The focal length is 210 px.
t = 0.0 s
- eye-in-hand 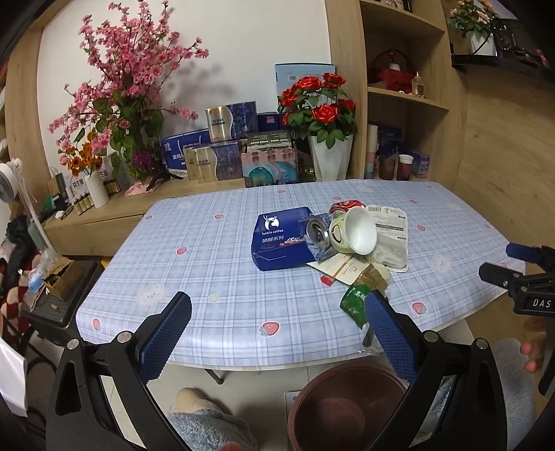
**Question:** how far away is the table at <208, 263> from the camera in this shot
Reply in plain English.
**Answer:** The distance between the lens and the table at <208, 263> is 429mm.

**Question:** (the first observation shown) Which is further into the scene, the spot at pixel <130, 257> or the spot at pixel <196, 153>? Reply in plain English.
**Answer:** As for the spot at pixel <130, 257> and the spot at pixel <196, 153>, the farther away is the spot at pixel <196, 153>.

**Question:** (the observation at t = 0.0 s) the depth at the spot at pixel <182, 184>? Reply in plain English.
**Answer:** The depth at the spot at pixel <182, 184> is 927mm.

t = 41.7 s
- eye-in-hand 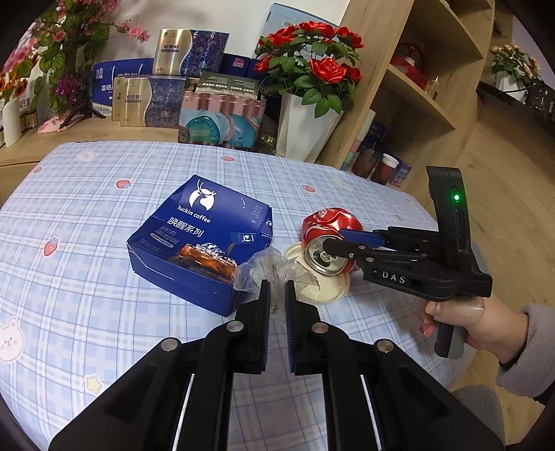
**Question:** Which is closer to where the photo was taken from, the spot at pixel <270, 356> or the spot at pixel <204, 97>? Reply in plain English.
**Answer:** Of the two, the spot at pixel <270, 356> and the spot at pixel <204, 97>, the one nearest the camera is the spot at pixel <270, 356>.

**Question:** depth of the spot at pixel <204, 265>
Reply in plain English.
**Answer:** Seen from the camera, the spot at pixel <204, 265> lies at a depth of 198mm.

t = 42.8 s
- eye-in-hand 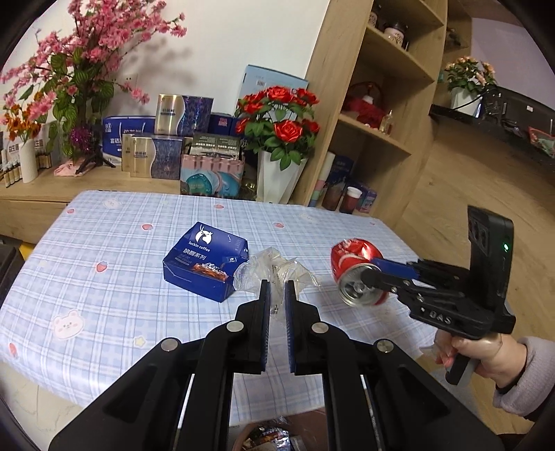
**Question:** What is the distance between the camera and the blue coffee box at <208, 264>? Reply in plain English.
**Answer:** The distance between the camera and the blue coffee box at <208, 264> comes out to 383mm.

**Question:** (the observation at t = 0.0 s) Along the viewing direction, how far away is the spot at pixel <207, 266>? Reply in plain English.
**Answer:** The z-distance from the camera to the spot at pixel <207, 266> is 422mm.

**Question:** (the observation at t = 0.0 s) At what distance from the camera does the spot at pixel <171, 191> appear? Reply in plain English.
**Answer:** The camera sees the spot at pixel <171, 191> at a depth of 880mm.

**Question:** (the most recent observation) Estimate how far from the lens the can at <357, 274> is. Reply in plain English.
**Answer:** Measured from the camera, the can at <357, 274> is 209mm away.

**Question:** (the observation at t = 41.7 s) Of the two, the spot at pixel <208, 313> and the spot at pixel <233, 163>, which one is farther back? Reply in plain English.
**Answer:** As for the spot at pixel <208, 313> and the spot at pixel <233, 163>, the farther away is the spot at pixel <233, 163>.

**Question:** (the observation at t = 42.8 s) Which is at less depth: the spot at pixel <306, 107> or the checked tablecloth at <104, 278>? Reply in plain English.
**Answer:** For the spot at pixel <306, 107> versus the checked tablecloth at <104, 278>, closer to the camera is the checked tablecloth at <104, 278>.

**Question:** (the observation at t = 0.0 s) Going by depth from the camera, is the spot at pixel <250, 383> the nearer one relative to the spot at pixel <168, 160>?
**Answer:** Yes.

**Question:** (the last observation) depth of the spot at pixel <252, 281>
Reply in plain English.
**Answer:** The z-distance from the camera to the spot at pixel <252, 281> is 151mm.

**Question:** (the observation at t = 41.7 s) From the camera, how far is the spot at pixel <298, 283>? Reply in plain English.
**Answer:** Seen from the camera, the spot at pixel <298, 283> lies at a depth of 159mm.

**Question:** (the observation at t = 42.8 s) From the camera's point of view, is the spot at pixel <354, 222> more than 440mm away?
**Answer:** Yes.

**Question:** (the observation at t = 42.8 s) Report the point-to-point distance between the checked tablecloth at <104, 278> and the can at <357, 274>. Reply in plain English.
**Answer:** The checked tablecloth at <104, 278> and the can at <357, 274> sit about 402mm from each other.

